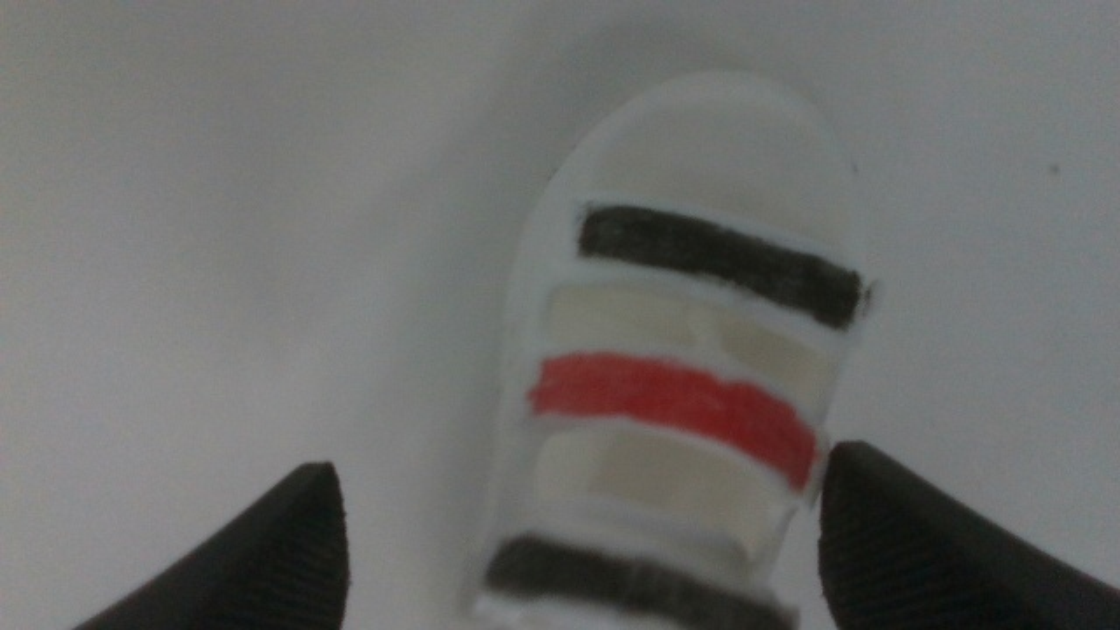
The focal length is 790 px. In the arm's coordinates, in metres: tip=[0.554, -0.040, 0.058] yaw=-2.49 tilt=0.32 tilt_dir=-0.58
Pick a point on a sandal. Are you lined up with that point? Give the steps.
Sandal: at (692, 370)
Going straight down, the gripper lands at: (593, 509)
Offset right in the picture ~ 0.015 m
Offset up in the picture ~ 0.024 m
Picture right, in the arm's axes = (cos(yaw), sin(yaw)) = (cos(-2.49), sin(-2.49)) = (-0.795, -0.606)
Picture up, in the arm's axes = (-sin(yaw), cos(yaw)) = (0.606, -0.795)
Move = offset right * picture right + offset up * picture up = 0.015 * (-0.795, -0.606) + 0.024 * (0.606, -0.795) = (0.003, -0.028) m
Goal = tip + move = (0.554, -0.040) + (0.003, -0.028) = (0.557, -0.068) m
Distance to move = sqrt(0.003**2 + (-0.028)**2) = 0.028 m
Lined up (within 0.02 m)? 0.028 >= 0.02, so no
